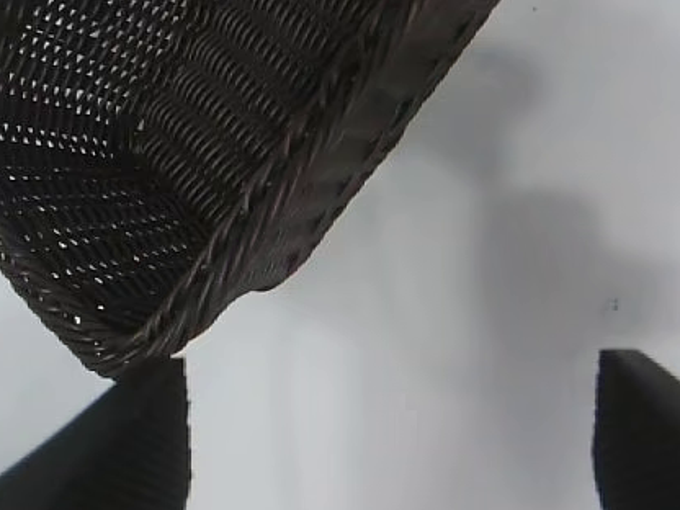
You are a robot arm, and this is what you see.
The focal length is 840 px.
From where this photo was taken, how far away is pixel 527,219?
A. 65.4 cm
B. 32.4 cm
B.
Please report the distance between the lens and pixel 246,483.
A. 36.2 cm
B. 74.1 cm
A.
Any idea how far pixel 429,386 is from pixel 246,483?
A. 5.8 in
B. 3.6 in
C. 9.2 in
B.
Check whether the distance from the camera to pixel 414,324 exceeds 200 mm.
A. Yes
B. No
A.
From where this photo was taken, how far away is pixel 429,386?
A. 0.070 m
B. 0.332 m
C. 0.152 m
B.
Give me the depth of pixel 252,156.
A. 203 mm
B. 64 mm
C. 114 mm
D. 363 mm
D.
